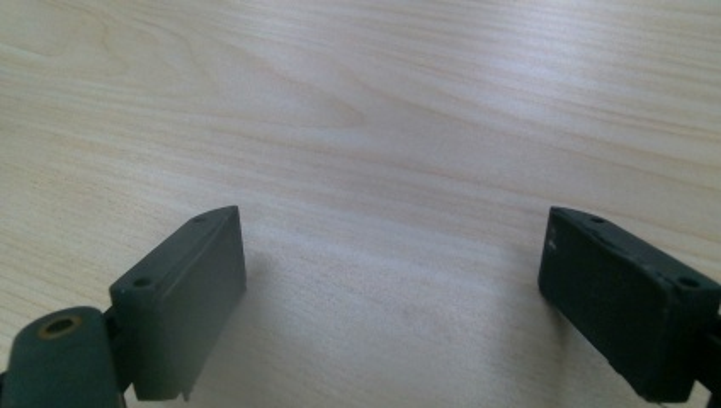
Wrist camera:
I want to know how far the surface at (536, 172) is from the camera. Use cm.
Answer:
Looks like 13 cm.
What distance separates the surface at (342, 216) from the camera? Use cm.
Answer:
12 cm, roughly.
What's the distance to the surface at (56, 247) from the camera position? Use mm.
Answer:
Close to 113 mm.
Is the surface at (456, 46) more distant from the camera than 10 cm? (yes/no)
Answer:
Yes
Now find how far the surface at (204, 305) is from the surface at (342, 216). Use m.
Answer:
Estimated: 0.06 m.
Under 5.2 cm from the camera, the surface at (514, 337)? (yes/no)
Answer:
No
